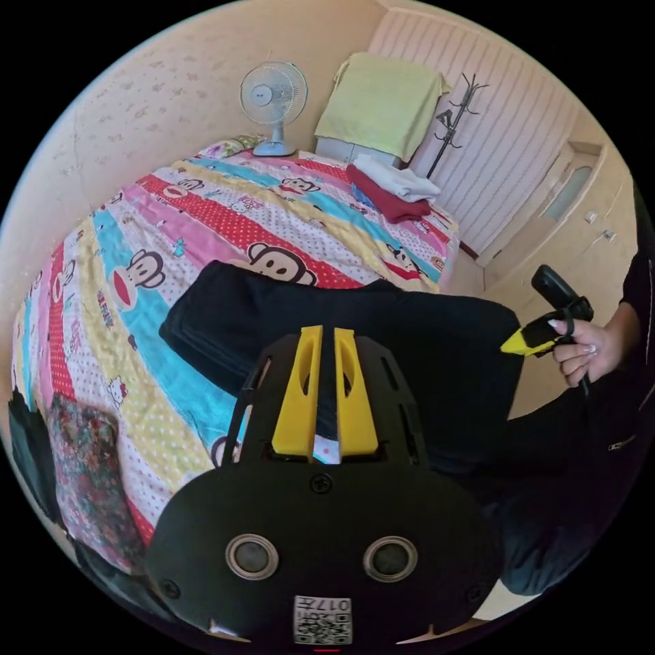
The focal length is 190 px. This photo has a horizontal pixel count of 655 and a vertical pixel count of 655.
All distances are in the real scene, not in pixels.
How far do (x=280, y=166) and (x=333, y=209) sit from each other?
0.53 meters

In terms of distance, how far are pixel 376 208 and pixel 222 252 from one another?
0.63m

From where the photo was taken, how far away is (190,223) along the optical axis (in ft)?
1.53

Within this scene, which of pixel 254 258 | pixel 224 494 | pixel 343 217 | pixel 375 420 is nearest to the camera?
pixel 224 494

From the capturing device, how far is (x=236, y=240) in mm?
467

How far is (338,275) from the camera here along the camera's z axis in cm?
47.1

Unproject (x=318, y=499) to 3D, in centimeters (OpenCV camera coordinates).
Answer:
(-0.3, 4.6, 4.2)

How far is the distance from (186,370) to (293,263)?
0.34 m

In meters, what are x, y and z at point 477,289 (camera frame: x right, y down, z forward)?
(1.769, -0.533, 1.866)

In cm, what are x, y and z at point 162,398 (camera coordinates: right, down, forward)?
(-30.2, 11.5, 25.7)

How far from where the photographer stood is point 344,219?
0.60 metres

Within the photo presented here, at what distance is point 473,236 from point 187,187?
2.95 meters

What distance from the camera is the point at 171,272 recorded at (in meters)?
0.38

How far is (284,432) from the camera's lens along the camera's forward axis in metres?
0.07

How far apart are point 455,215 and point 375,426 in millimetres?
2836

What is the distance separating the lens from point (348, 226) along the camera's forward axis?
0.58 metres

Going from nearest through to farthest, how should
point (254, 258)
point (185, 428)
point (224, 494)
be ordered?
point (224, 494), point (185, 428), point (254, 258)

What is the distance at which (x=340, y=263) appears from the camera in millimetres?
495

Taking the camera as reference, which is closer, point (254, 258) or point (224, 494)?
point (224, 494)

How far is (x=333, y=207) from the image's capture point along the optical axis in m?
0.63

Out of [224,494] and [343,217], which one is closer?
[224,494]

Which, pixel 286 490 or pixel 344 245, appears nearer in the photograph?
pixel 286 490

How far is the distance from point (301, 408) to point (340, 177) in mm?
1084
